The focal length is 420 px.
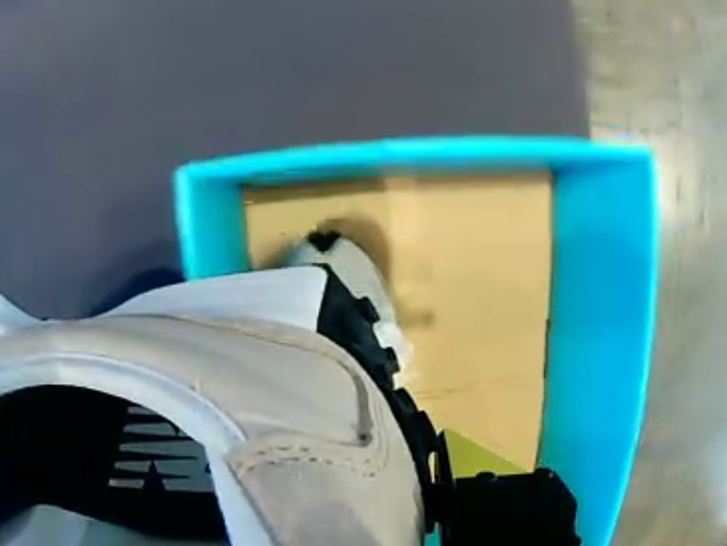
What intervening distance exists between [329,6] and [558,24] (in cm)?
22.8

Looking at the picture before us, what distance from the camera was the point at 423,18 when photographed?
333mm

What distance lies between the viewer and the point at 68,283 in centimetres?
35.2

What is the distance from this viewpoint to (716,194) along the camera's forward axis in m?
1.21

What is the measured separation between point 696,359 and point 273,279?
188.3 cm

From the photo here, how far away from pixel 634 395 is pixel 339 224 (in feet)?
0.92

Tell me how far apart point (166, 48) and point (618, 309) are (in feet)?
1.49

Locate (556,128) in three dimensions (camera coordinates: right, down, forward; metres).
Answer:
(0.183, -0.141, 0.357)

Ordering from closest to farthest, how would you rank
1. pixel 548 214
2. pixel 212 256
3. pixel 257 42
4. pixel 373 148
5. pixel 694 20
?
pixel 373 148
pixel 212 256
pixel 257 42
pixel 548 214
pixel 694 20

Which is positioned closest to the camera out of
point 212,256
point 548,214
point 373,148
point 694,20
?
point 373,148

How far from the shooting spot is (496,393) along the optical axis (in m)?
0.39

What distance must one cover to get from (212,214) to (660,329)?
5.243 ft

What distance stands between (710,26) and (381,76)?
183.7cm

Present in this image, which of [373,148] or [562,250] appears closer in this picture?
[373,148]

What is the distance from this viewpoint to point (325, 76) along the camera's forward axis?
33.9 centimetres

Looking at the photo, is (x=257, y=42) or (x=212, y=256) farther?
(x=257, y=42)

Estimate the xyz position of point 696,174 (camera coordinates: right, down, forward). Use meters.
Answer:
(1.245, -0.386, 1.189)

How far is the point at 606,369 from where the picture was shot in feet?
0.97

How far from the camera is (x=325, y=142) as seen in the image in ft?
1.14

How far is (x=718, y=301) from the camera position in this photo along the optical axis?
128.8cm

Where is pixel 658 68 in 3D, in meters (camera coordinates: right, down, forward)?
(1.047, -0.760, 1.113)

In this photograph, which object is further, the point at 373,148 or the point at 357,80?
the point at 357,80

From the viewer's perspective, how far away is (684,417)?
1.37 metres
